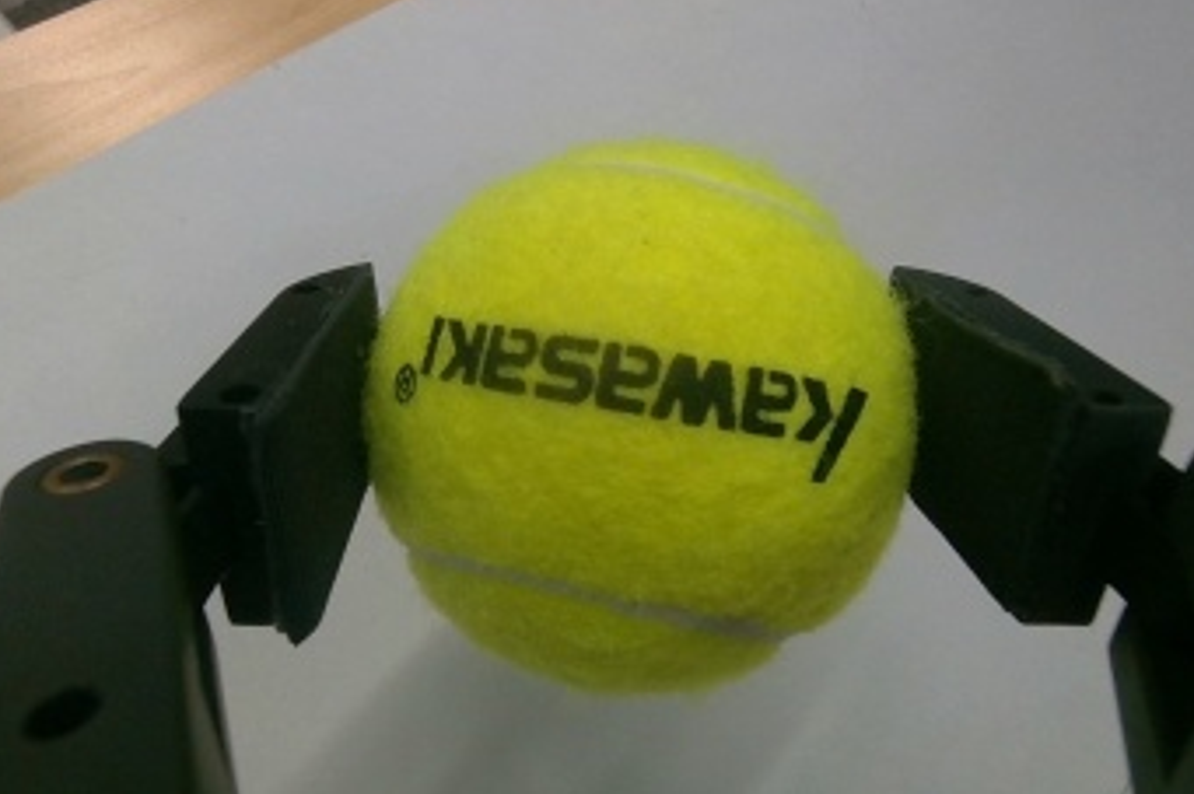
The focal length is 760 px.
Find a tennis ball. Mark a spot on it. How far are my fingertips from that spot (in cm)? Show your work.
Where the fingertips would meet: pixel (614, 351), depth: about 10.8 cm
Tennis ball: pixel (639, 393), depth: about 8.1 cm
Ahead = object depth - fingertip depth = 8.1 - 10.8 = -2.7 cm
Right of the fingertips: about 0.2 cm
Down from the fingertips: about 0.6 cm
Straight-line distance = sqrt(ahead^2 + right^2 + down^2) = sqrt((-2.7)^2 + 0.2^2 + 0.6^2) = 2.8 cm
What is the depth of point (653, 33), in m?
0.266
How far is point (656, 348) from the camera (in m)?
0.081
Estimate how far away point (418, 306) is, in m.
0.093
